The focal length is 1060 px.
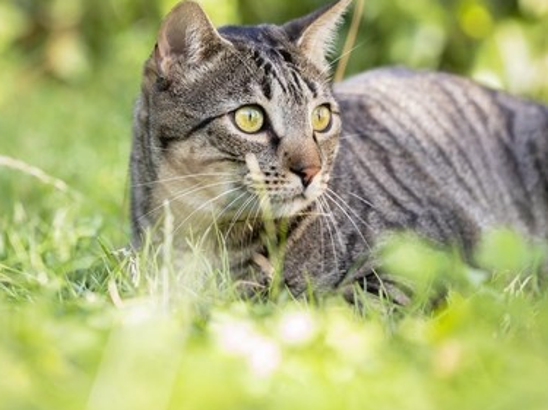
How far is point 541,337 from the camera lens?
4.59ft

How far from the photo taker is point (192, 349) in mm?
1539

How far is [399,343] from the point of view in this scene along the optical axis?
171cm

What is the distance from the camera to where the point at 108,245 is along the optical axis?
2.35 m

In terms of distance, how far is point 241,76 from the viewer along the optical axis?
242cm

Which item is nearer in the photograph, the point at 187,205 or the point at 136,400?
the point at 136,400

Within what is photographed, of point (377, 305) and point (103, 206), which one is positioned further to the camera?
point (103, 206)

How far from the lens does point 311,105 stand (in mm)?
2459

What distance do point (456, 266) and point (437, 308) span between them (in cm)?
24

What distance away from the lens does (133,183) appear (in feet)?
8.60

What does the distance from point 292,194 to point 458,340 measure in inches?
34.6

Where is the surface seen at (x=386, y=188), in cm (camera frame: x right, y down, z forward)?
(29, -4, 278)

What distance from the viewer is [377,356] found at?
158 centimetres

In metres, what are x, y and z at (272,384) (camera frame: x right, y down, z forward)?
(0.00, 0.24, 1.44)

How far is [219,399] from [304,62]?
1428 mm

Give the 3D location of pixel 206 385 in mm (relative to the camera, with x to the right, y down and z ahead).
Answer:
(-81, 219, 1271)

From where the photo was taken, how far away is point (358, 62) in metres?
5.09

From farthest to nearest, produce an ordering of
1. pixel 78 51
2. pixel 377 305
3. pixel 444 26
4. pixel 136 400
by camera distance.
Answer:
pixel 78 51 → pixel 444 26 → pixel 377 305 → pixel 136 400

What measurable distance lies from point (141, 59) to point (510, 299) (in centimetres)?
333

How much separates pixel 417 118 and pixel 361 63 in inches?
79.2

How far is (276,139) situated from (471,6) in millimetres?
2698

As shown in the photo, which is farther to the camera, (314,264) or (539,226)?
(539,226)

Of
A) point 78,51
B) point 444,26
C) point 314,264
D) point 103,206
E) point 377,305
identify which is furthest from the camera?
point 78,51
